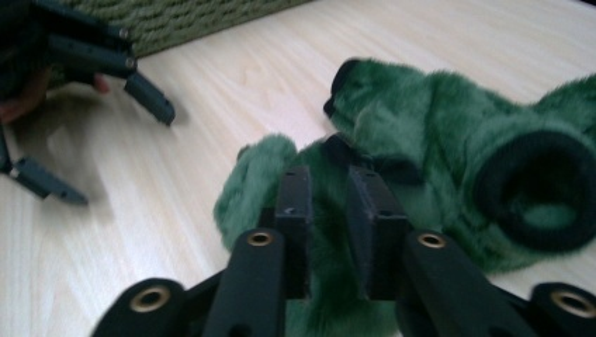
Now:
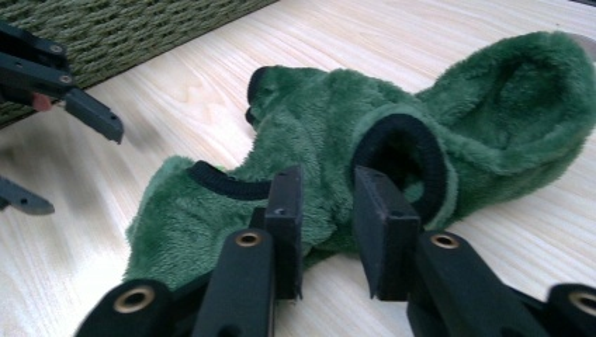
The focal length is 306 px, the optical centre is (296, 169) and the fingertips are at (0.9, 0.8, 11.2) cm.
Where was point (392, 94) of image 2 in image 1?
[504, 105]
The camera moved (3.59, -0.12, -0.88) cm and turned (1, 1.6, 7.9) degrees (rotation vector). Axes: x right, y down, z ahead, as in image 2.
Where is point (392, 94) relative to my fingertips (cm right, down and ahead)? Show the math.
Same point in image 1: (504, 105)
Lens distortion: small
Corrected for the turn = (504, 105) rotated by (-1, -1.6, -7.9) degrees = (481, 85)
Disparity in x = 481 - 392 = 89 px
Pixels from centre = 481 - 296 = 185 px
Depth = (focal length × move right - pixels from centre × move ahead) / disparity = (306 × 3.59 - 185 × (-0.88)) / 89 = (1098.54 - (-162.8)) / 89 = 1261.34 / 89 = 14.2 cm
Right of the camera = (x - centre x) × depth / focal length = (392 - 296) × 14.2 / 306 = 4.5 cm
Down from the camera = (y - centre y) × depth / focal length = (94 - 169) × 14.2 / 306 = -3.5 cm
Offset = (right, down, depth) - fingertips = (4.5, -3.5, 14.2) - (0.9, 0.8, 11.2) = (3.6, -4.3, 3.0) cm
If I closed now, would that point be between the fingertips? no
